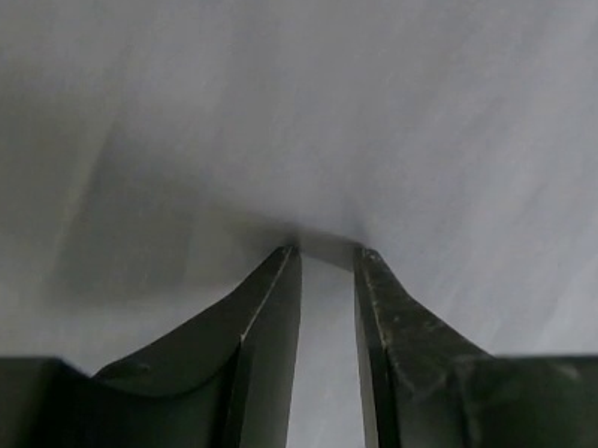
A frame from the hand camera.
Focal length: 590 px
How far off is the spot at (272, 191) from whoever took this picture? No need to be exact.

From the lens, the spot at (272, 191) is about 0.14 meters away.

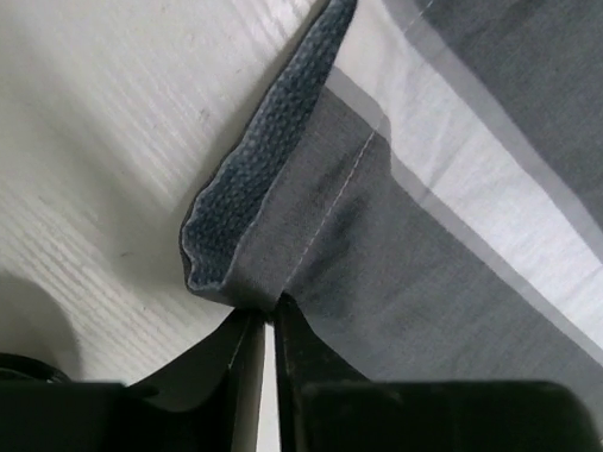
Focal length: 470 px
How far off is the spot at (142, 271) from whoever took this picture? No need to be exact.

From the lens, the spot at (142, 271) is about 0.13 meters away.

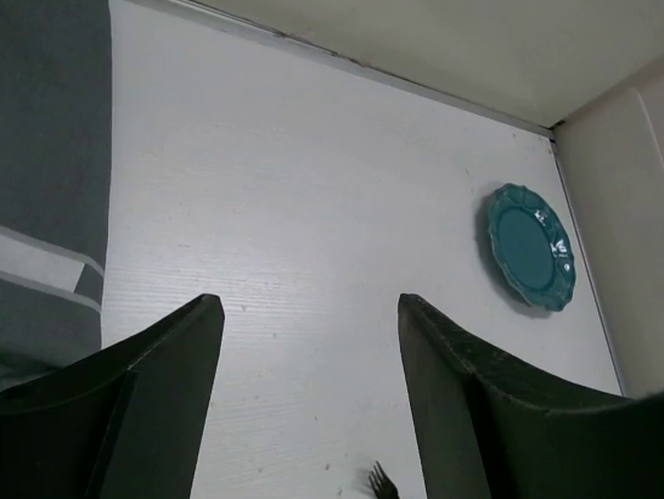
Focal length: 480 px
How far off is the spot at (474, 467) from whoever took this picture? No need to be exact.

From the lens, the spot at (474, 467) is about 0.07 meters away.

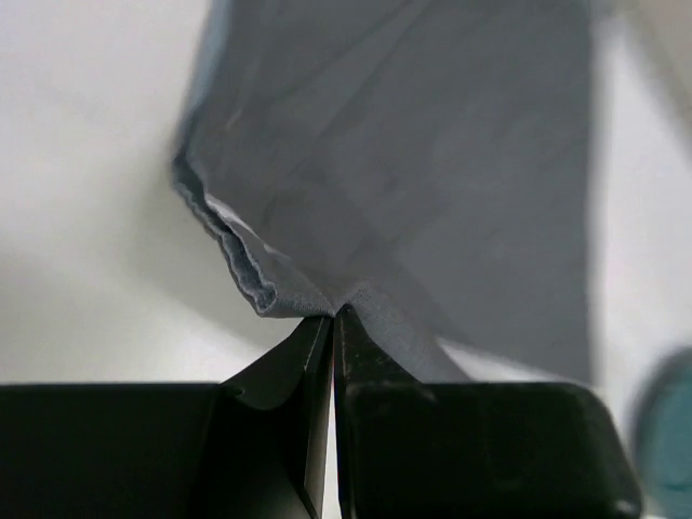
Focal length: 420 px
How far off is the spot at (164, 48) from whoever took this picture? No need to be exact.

From the lens, the spot at (164, 48) is about 0.24 meters away.

